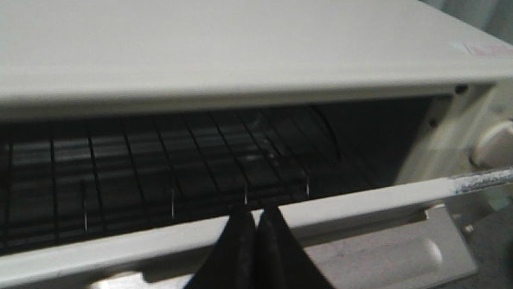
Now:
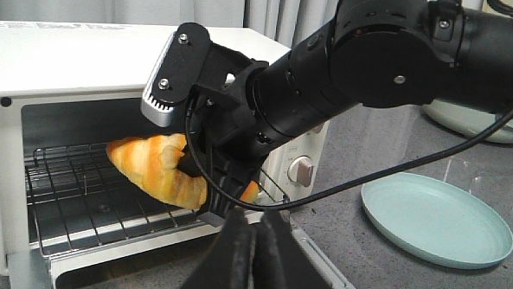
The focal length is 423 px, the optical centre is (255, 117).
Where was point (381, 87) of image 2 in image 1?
moved
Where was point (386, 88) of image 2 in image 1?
moved
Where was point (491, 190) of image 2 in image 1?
out of view
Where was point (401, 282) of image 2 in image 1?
out of view
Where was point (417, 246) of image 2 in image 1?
out of view
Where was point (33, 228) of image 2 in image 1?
out of view
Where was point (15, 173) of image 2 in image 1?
out of view
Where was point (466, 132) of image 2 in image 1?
out of view
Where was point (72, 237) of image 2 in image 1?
out of view
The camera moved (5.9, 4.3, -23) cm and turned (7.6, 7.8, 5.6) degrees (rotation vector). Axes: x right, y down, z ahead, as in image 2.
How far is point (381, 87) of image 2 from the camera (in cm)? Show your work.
Match in image 1: it moved, so can't triangulate
Estimated depth ~ 24.2 cm
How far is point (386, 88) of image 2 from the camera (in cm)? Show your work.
Match in image 1: it moved, so can't triangulate
Estimated depth ~ 24.2 cm
